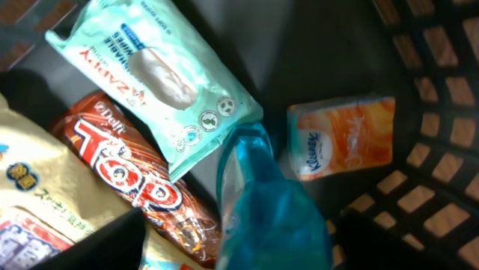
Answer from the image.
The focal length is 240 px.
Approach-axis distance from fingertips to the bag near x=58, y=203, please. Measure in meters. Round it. Around 0.05 m to go.
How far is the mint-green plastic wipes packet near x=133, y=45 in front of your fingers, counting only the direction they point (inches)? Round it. 3 in or so.
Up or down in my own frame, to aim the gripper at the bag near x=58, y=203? In the end effector's frame, pointing straight at the bag near x=58, y=203 requires the gripper to move down.
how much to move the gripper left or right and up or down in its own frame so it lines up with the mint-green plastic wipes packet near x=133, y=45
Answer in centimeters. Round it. Move the gripper 6 cm to the left and 6 cm up.
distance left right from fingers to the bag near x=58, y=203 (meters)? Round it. I'd say 0.12 m to the left.
